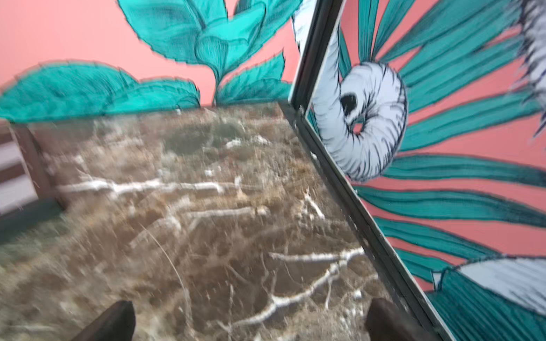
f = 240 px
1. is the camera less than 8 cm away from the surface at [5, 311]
No.
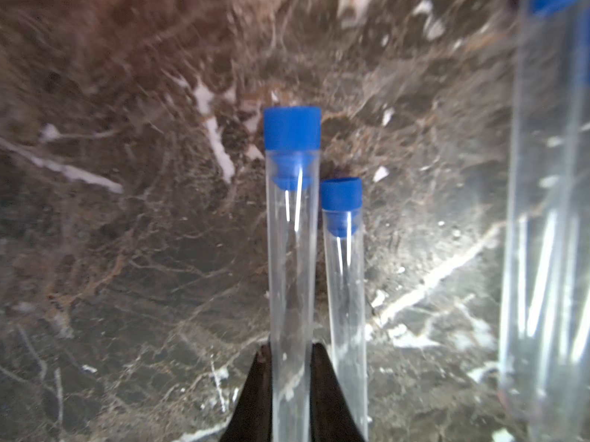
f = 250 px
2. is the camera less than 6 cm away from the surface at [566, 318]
No.
